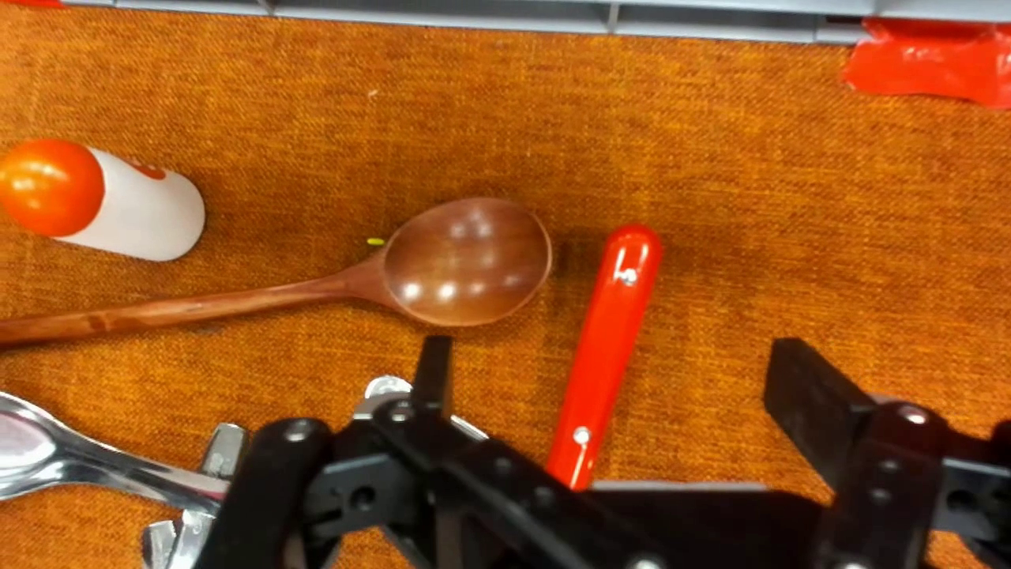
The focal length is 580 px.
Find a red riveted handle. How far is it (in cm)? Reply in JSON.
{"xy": [629, 263], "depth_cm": 16.9}
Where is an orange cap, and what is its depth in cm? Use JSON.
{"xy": [50, 171], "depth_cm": 15.6}
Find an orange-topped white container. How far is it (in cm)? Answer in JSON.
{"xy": [92, 200], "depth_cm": 16.4}
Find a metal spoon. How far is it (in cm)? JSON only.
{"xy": [50, 457], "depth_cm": 20.6}
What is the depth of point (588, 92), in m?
0.195
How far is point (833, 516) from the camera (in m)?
0.079
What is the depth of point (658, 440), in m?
0.187
